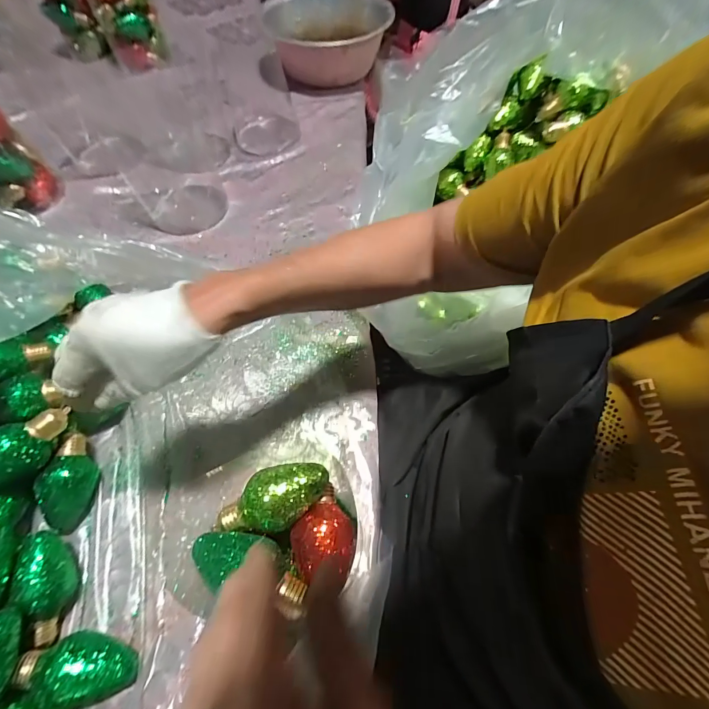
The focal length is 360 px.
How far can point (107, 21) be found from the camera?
800 mm

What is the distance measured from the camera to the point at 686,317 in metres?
0.152

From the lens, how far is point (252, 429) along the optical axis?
429mm

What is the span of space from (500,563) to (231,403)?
338 millimetres

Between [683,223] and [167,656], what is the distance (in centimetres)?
48.3

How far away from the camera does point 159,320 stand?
0.231m

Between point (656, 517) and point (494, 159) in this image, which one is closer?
point (656, 517)

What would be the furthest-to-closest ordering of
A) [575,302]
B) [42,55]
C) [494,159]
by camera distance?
[42,55], [494,159], [575,302]

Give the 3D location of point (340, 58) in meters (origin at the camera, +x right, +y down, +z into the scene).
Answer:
(-0.027, -0.600, 0.744)

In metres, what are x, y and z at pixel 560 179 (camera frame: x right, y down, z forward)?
(0.124, -0.105, 0.217)

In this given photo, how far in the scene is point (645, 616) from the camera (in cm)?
13.6

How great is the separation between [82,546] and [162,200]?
0.523m

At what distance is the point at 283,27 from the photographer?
0.893 meters

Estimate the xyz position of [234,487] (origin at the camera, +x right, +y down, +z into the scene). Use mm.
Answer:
(-133, 149, 392)

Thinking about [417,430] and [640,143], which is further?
[417,430]

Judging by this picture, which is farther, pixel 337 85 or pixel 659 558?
pixel 337 85

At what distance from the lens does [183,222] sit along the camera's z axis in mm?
614

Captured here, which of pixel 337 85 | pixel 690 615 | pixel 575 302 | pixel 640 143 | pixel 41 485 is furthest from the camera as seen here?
pixel 337 85

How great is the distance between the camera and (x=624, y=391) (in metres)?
0.163

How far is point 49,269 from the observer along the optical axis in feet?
1.270

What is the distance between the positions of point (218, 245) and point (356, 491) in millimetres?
434

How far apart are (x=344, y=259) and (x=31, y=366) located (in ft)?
1.231

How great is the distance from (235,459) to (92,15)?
1.057 m
